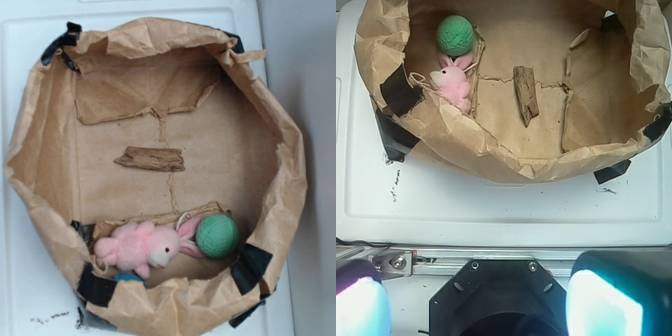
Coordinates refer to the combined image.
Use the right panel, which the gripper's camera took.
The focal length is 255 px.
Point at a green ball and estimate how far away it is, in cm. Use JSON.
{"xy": [456, 34], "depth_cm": 25.0}
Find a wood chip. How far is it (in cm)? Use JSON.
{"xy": [526, 93], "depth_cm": 27.2}
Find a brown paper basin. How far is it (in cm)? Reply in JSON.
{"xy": [488, 155], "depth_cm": 15.5}
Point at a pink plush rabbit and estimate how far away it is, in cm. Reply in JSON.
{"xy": [453, 84], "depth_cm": 25.0}
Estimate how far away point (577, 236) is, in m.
0.27
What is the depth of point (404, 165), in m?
0.28
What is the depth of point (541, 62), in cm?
28.6
